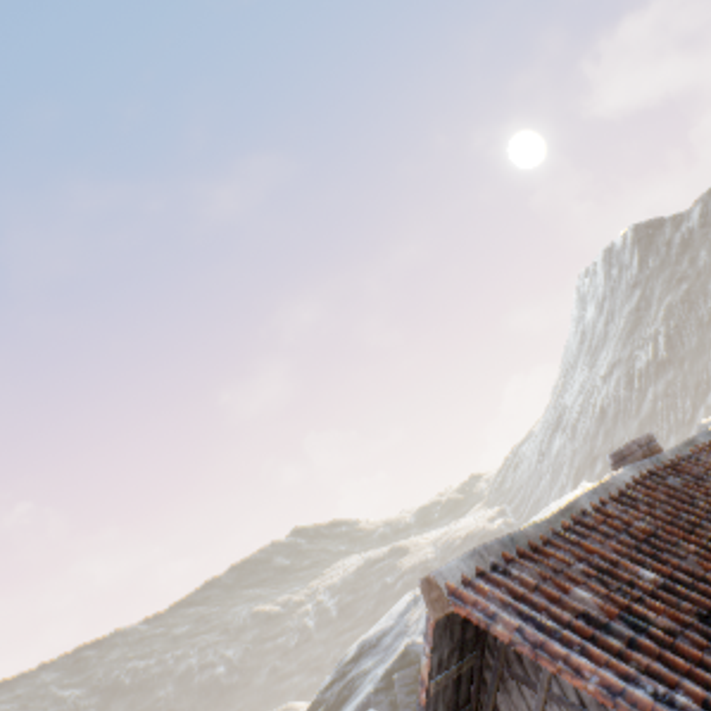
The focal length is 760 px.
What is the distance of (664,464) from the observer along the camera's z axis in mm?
9003

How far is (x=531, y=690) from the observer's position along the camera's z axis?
6.78 m

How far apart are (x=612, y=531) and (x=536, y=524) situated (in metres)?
0.74

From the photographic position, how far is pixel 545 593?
641cm

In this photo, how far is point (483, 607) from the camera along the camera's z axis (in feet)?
20.3

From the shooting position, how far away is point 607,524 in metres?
7.57

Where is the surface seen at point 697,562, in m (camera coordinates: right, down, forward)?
(3.12, 1.81, 6.95)

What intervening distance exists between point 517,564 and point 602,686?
4.83 ft

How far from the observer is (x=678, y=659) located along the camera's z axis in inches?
223

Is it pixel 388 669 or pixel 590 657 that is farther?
pixel 388 669

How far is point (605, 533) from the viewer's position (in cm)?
740

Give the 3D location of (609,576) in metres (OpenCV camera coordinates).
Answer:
(2.24, 1.85, 6.77)

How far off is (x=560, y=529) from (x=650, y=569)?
92 cm

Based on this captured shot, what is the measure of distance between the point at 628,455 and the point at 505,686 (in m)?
3.99

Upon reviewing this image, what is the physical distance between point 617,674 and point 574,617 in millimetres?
666

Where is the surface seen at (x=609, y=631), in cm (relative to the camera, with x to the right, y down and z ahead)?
(196, 202, 600)

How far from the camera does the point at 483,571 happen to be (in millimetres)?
6649

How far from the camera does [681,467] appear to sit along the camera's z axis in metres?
9.03

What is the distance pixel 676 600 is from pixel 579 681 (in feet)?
4.50
